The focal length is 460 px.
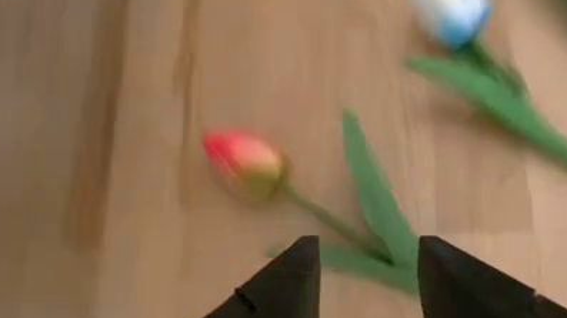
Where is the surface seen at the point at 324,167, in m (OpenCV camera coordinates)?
(0.023, 0.005, 0.244)

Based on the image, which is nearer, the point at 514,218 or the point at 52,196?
the point at 514,218

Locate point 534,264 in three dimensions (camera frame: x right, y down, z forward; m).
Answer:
(0.122, 0.051, 0.211)

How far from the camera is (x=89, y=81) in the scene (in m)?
0.285

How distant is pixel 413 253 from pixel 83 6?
0.817 feet

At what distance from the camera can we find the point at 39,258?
0.261 metres

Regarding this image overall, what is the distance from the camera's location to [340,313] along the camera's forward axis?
8.78 inches

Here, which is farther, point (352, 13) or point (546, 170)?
point (352, 13)

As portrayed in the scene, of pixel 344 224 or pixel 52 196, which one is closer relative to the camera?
pixel 344 224

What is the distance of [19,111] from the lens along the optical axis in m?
0.288

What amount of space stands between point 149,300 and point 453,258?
7.67 inches

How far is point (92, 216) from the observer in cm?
26.2

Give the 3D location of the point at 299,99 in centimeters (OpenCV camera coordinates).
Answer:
(0.9, -3.3, 25.7)

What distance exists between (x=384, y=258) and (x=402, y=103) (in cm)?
8.4

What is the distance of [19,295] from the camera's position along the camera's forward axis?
0.257 metres

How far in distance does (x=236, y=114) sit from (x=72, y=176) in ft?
0.328

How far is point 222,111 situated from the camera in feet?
0.865

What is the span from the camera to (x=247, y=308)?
0.068 meters

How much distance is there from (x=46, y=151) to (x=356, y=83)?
183 millimetres

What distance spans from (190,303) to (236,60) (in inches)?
5.37

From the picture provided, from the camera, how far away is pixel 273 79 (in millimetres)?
263
